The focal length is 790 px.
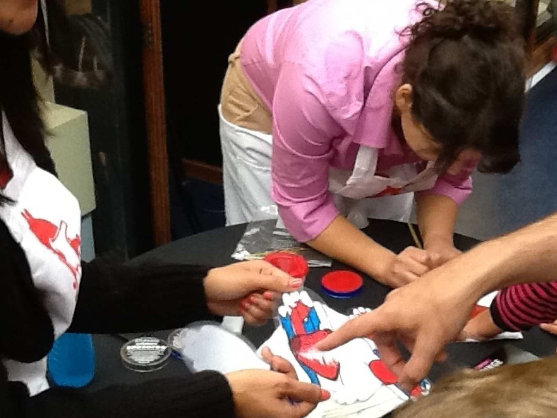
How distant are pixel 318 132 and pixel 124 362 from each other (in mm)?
453

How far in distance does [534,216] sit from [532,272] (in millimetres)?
1863

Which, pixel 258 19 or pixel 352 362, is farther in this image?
pixel 258 19

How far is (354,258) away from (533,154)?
6.54 feet

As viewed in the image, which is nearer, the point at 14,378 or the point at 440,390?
the point at 440,390

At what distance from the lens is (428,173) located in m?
1.29

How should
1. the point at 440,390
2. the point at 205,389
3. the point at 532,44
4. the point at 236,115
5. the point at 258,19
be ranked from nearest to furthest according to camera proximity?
the point at 440,390
the point at 205,389
the point at 236,115
the point at 258,19
the point at 532,44

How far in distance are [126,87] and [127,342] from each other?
952 millimetres

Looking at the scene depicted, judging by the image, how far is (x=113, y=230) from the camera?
2115mm

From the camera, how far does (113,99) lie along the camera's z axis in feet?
6.22

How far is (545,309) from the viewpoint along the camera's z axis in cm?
107

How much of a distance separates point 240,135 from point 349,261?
409mm

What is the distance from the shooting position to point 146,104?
1.91 meters

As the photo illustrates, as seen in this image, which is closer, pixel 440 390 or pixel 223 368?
pixel 440 390

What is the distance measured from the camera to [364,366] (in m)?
1.03

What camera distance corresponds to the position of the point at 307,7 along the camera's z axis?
4.51 feet

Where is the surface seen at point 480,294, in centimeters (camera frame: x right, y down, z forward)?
(21, 9, 81)

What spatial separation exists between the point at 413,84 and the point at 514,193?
1.73m

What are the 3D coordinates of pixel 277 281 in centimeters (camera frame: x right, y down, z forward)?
(0, 10, 103)

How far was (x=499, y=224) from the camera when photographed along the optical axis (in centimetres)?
256

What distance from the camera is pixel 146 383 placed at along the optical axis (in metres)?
0.82

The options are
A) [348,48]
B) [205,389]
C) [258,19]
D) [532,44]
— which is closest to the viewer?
[205,389]

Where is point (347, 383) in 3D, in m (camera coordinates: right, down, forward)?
(0.09, 0.22, 1.01)
